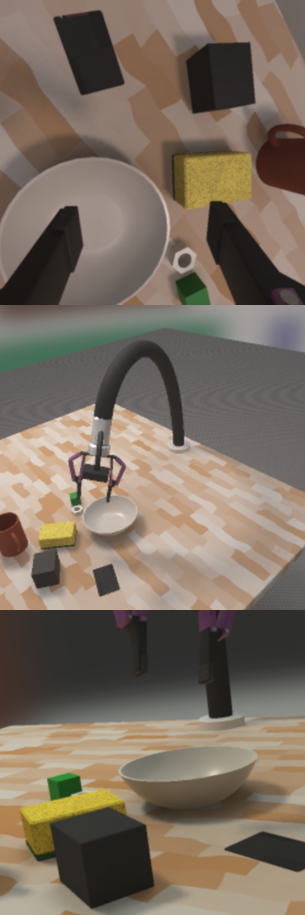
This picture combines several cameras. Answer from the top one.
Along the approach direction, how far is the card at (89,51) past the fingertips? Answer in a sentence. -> Along where the gripper points, the separation between its tips and the card at (89,51) is 172 millimeters.
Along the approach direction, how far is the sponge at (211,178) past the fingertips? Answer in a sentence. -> Along where the gripper points, the separation between its tips and the sponge at (211,178) is 130 millimeters.
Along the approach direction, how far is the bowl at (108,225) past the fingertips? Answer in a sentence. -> Along where the gripper points, the separation between its tips and the bowl at (108,225) is 121 millimeters.
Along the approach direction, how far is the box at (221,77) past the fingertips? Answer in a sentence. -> Along where the gripper points, the separation between its tips and the box at (221,77) is 147 millimeters.
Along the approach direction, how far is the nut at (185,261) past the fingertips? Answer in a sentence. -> Along where the gripper points, the separation between its tips and the nut at (185,261) is 126 millimeters.
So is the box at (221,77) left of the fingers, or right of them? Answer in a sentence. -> Relative to the gripper, the box at (221,77) is on the right.
